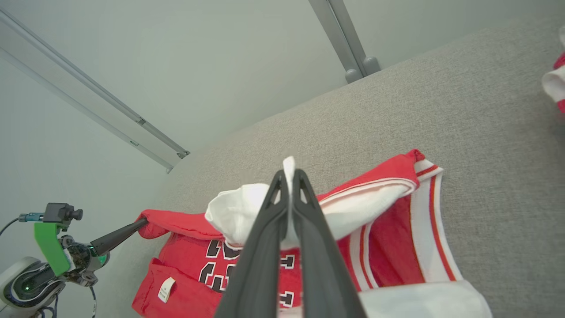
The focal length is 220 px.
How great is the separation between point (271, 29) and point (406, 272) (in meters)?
0.663

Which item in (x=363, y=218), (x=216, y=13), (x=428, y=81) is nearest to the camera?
(x=363, y=218)

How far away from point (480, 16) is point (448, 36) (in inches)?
2.85

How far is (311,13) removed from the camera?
0.574 metres

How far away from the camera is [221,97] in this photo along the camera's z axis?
33.72 inches

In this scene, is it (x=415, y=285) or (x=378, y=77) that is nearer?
(x=415, y=285)

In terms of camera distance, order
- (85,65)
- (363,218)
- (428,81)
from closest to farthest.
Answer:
(363,218), (428,81), (85,65)

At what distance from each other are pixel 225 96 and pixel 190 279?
695 millimetres

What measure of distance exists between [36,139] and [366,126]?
3.765ft

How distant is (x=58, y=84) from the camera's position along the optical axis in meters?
0.866

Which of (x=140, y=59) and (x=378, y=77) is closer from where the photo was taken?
(x=378, y=77)

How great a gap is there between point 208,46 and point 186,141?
0.559 metres

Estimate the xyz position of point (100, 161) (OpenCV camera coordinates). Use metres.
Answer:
(-0.788, 0.021, 0.932)

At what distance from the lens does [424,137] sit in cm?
21.4

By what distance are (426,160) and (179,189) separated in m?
0.591

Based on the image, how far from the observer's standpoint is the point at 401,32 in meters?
0.557

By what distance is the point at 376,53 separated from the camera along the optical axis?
2.011 ft

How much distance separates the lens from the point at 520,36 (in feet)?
0.700

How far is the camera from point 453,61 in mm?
253

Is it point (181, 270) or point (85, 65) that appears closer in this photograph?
point (181, 270)

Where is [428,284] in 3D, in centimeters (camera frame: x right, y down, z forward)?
(9.7, 8.5, 14.1)

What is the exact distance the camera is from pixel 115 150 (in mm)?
989

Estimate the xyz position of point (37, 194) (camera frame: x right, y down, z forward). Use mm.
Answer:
(-879, 137, 743)
